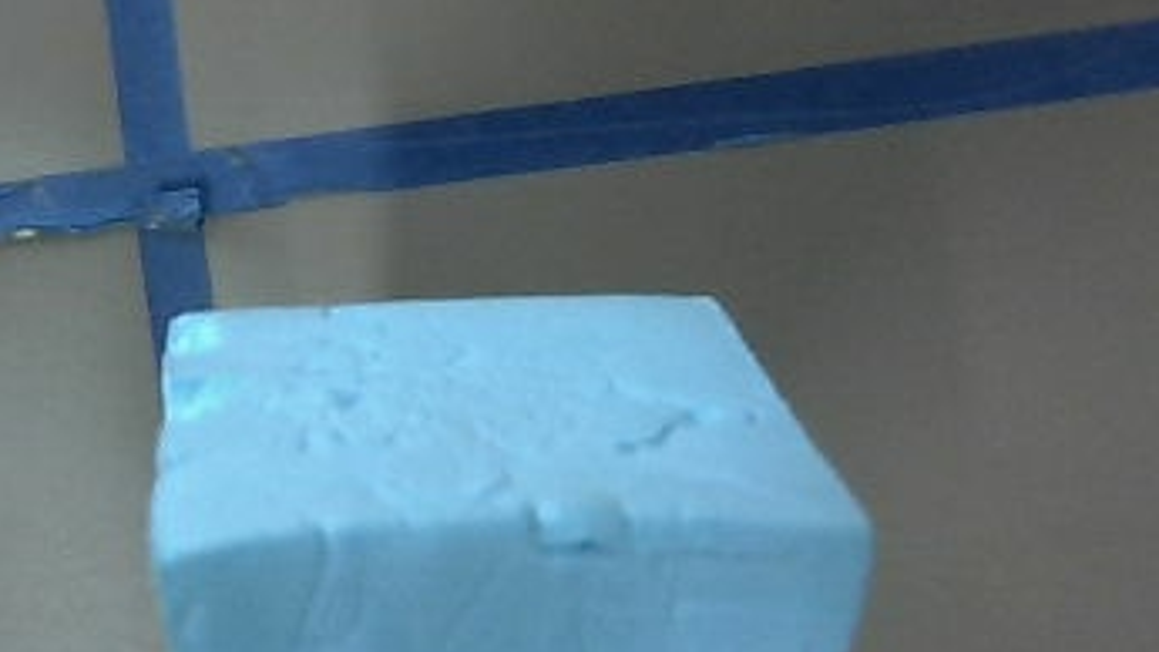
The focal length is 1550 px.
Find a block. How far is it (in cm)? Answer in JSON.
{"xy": [512, 566], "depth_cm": 12.5}
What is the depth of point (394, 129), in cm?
23.2
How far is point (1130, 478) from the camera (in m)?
0.232
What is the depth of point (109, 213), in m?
0.235
